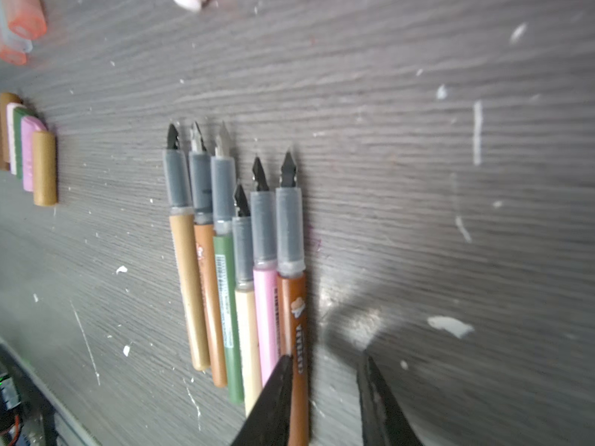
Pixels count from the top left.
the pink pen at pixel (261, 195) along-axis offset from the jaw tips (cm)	3.6
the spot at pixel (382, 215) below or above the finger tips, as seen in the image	above
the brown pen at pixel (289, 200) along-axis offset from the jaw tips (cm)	3.1
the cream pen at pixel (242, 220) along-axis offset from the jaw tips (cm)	3.6
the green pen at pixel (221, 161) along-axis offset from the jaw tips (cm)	4.8
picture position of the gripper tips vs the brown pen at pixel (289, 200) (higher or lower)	lower
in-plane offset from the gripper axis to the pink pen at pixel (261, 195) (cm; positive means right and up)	[-2.6, 5.0]
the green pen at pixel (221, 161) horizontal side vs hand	left
